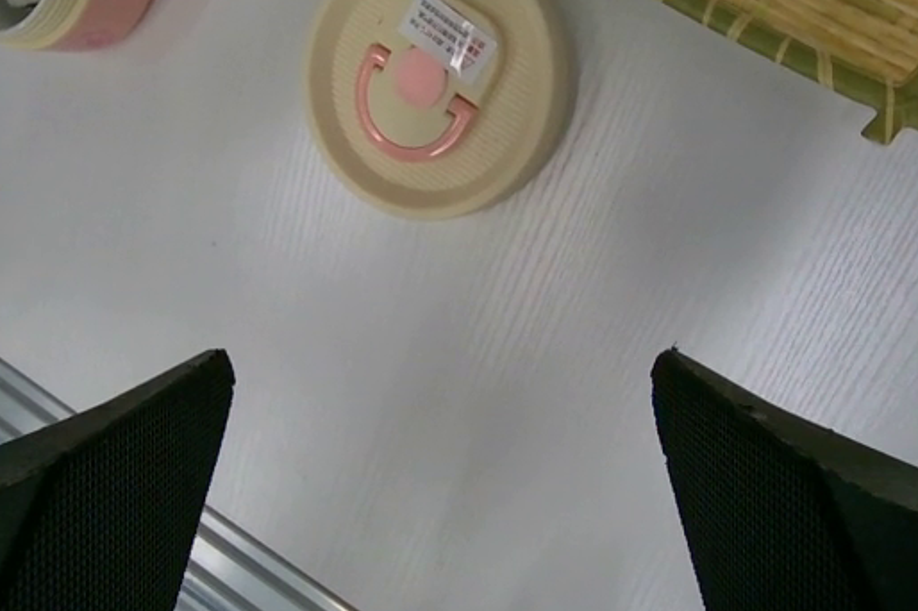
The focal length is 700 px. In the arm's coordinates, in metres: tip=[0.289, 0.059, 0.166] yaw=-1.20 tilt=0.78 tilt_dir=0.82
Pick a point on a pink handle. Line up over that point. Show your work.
Pink handle: at (461, 109)
Where the gripper would land: (587, 255)
Error right in the image ~ -0.049 m
Error up in the image ~ 0.058 m
Image right, in the arm's axes = (cos(yaw), sin(yaw)) = (cos(-1.20), sin(-1.20)) = (0.362, -0.932)
Image up, in the arm's axes = (-sin(yaw), cos(yaw)) = (0.932, 0.362)
Move = error right * image right + error up * image up = -0.049 * (0.362, -0.932) + 0.058 * (0.932, 0.362) = (0.036, 0.067) m
Goal = tip + move = (0.289, 0.059) + (0.036, 0.067) = (0.325, 0.126) m
Length of the move = sqrt(0.036**2 + 0.067**2) = 0.076 m
Lined up already (within 0.02 m)? 0.076 >= 0.02, so no
